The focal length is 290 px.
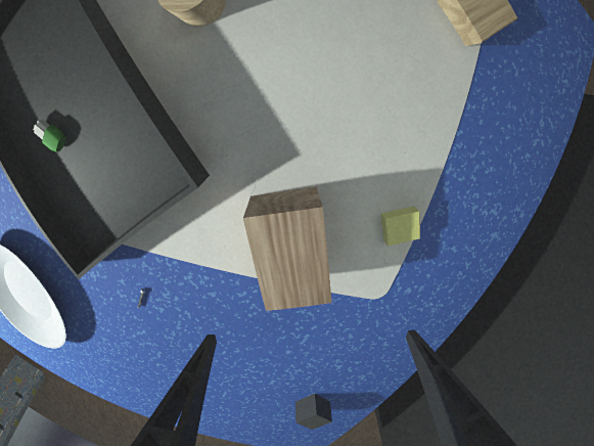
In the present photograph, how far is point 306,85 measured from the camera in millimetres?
175

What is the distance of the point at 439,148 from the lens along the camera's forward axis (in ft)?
0.640

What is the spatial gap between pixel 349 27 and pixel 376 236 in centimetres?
15.8

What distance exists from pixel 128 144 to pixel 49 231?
11.3cm

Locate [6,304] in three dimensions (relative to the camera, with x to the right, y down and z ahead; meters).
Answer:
(-0.403, 0.115, 0.241)

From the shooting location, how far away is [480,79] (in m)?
0.172

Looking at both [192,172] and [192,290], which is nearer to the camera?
[192,172]

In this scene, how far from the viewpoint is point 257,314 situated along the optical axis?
256mm

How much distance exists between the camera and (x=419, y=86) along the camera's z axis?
17.5 centimetres

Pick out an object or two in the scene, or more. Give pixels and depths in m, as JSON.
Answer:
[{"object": "bolt", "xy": [141, 297], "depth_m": 0.242}, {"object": "tray", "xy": [89, 113], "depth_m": 0.169}, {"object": "plug", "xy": [50, 135], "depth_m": 0.162}, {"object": "cube", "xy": [313, 411], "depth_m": 0.295}, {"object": "block", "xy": [289, 248], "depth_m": 0.180}]

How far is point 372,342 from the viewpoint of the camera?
0.279 metres

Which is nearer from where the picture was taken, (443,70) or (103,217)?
(443,70)

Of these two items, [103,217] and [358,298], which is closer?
[103,217]

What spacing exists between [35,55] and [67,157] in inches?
3.97

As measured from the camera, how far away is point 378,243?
227 millimetres

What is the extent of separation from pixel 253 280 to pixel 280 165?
102 mm

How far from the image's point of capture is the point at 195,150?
0.626ft

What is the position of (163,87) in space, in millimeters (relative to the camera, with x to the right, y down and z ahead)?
(-93, -94, 170)
